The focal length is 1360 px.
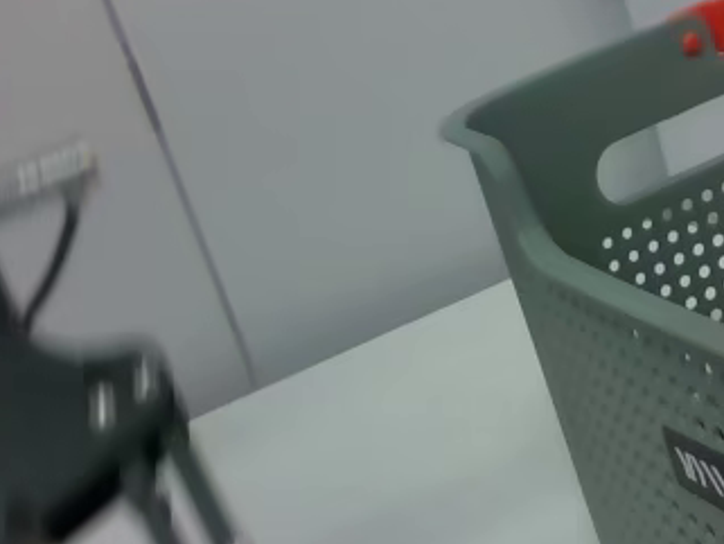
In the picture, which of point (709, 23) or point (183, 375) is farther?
point (183, 375)

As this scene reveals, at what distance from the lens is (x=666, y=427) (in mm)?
404

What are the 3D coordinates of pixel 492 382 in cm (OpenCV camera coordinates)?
(7.2, 6.1, 74.5)

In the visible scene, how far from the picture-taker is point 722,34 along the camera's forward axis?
55.3 centimetres

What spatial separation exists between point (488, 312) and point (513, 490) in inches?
9.07

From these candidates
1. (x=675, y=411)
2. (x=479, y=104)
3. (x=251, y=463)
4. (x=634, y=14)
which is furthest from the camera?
(x=634, y=14)

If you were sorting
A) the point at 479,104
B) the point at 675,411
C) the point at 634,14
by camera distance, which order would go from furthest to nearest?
the point at 634,14 → the point at 479,104 → the point at 675,411

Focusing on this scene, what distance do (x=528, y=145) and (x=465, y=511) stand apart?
0.188 metres

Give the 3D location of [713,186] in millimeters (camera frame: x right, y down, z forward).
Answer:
(147, -36, 564)

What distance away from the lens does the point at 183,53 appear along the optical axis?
2.748 ft

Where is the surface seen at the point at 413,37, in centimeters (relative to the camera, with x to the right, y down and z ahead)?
(3.3, -14.9, 87.3)

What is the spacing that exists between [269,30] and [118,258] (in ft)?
0.551

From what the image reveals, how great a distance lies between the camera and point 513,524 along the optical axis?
599 millimetres

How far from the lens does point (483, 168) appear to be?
45.8 centimetres

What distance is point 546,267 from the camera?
433 millimetres

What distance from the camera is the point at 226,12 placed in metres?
0.838

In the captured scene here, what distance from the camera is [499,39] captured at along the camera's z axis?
2.912ft

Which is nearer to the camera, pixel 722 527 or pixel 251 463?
pixel 722 527

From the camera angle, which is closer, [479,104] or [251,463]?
[479,104]

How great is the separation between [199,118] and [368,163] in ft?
0.368

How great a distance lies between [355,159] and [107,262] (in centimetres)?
16.8

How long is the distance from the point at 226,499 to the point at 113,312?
0.189 meters

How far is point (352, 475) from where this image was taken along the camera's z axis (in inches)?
27.44
